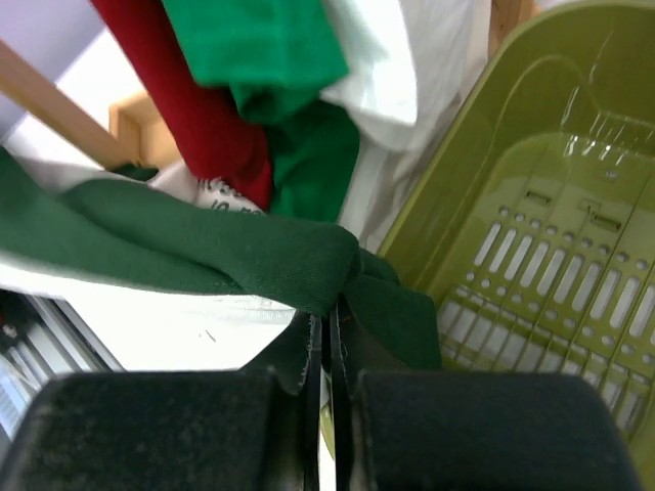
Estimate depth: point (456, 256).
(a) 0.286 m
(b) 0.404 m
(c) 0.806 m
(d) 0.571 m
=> (b) 0.404 m
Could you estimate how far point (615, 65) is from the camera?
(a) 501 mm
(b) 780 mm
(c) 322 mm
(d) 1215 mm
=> (c) 322 mm
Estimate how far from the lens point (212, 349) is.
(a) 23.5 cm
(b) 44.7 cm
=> (b) 44.7 cm
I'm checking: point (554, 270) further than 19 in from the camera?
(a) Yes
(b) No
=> (b) No
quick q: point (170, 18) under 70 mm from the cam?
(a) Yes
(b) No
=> (b) No
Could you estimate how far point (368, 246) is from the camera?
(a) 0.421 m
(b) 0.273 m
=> (a) 0.421 m
